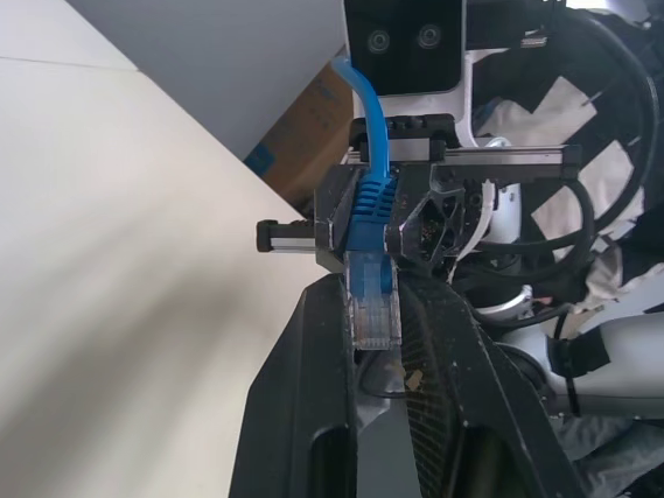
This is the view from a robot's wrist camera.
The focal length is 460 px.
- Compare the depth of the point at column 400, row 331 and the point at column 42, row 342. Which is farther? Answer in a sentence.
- Of the point at column 400, row 331 and the point at column 42, row 342, the more distant from the viewpoint is the point at column 42, row 342.
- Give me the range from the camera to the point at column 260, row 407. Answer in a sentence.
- The z-distance from the camera to the point at column 260, row 407 is 6.4 centimetres.
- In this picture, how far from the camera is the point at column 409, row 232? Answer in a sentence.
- The camera depth at the point at column 409, row 232 is 10.5 centimetres.
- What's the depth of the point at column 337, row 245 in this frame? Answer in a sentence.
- The depth of the point at column 337, row 245 is 10.7 centimetres.
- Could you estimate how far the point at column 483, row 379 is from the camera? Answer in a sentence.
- From where the picture was taken, the point at column 483, row 379 is about 6.4 centimetres away.
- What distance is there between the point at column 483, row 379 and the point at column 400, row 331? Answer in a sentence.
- The segment joining the point at column 483, row 379 and the point at column 400, row 331 has a length of 2.6 centimetres.
